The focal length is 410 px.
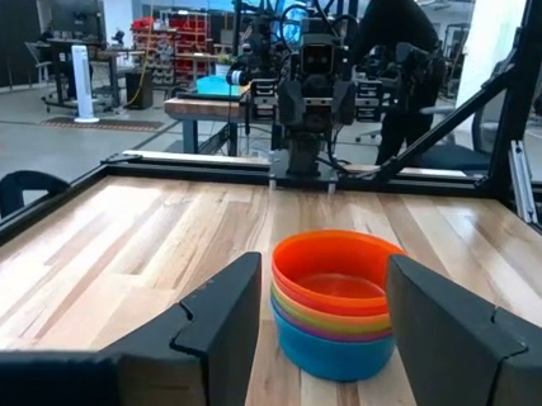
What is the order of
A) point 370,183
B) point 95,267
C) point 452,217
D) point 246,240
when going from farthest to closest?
point 370,183, point 452,217, point 246,240, point 95,267

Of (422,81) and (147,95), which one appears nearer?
(422,81)

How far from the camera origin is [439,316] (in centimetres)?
7.2

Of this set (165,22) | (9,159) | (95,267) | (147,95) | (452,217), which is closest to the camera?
(95,267)

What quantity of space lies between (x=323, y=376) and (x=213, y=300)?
273 millimetres

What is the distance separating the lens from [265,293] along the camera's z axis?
43.6 centimetres

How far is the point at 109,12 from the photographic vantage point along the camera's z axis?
512.4cm

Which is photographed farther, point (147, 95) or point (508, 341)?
point (147, 95)

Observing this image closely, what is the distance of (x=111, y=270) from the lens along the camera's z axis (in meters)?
0.467

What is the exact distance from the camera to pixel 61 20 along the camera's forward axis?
4.949 meters

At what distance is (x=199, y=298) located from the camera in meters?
0.079

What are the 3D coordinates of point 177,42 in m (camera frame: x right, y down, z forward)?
(-1.126, -1.939, 5.019)

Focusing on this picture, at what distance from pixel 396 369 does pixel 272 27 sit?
1.690 metres

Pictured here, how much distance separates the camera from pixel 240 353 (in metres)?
0.083

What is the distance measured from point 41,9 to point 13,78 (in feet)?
3.074

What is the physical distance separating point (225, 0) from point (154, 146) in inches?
84.63

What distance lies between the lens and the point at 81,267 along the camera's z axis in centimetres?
47.4

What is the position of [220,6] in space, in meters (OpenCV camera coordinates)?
(-0.601, -2.347, 4.941)

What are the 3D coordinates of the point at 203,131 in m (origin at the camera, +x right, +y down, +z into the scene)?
(-0.322, -0.346, 2.010)

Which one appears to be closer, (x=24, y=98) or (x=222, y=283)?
(x=222, y=283)

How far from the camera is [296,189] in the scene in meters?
0.738

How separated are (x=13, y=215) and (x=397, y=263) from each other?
585 millimetres

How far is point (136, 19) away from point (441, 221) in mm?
5335
